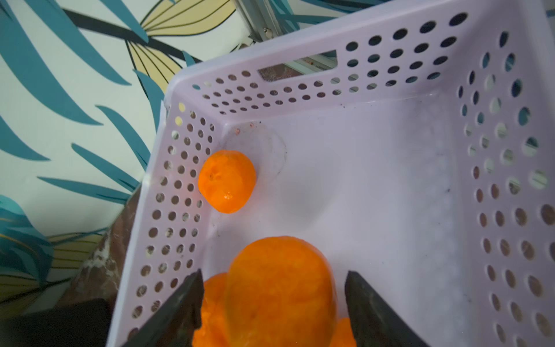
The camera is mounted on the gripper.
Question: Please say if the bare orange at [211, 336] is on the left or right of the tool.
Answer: It's left for the bare orange at [211, 336].

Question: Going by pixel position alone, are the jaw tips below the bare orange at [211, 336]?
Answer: No.

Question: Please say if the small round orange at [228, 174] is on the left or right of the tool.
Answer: It's left for the small round orange at [228, 174].

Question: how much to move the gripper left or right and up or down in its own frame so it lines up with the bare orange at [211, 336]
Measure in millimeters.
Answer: You'd move 45mm left and 73mm down.

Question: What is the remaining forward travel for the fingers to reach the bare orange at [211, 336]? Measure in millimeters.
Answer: Approx. 12mm.

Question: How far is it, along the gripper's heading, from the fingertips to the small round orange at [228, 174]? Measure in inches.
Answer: About 4.1in along the axis.

